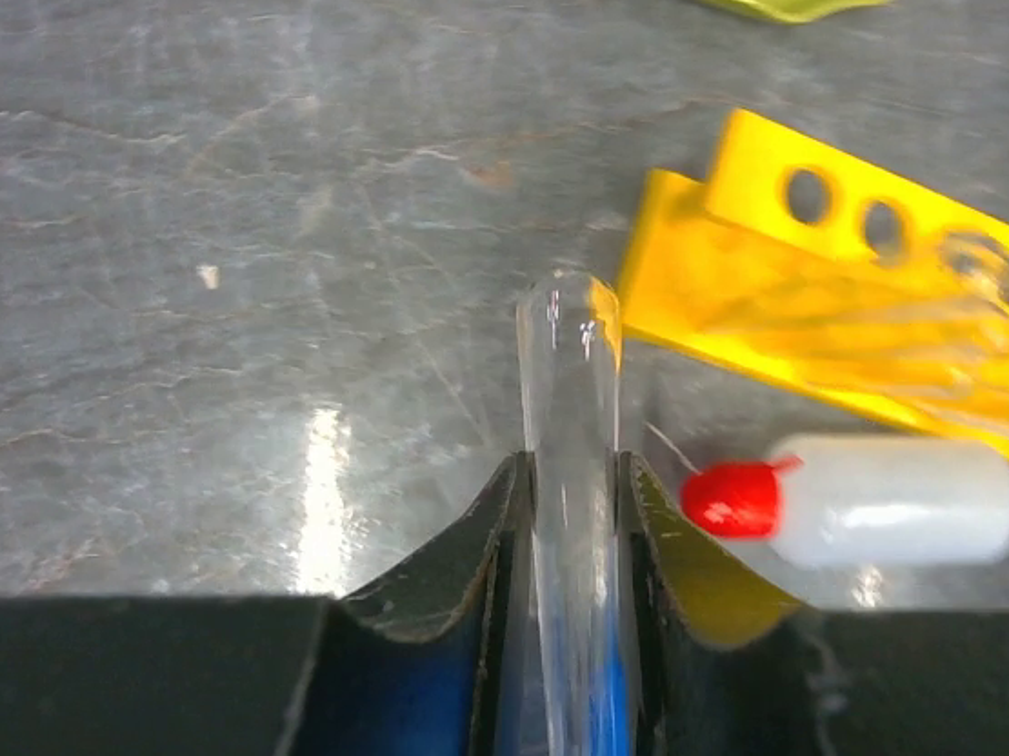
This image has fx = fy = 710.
The width of the red cap is 0.041 meters.
The red cap has a depth from the camera of 0.297 meters.
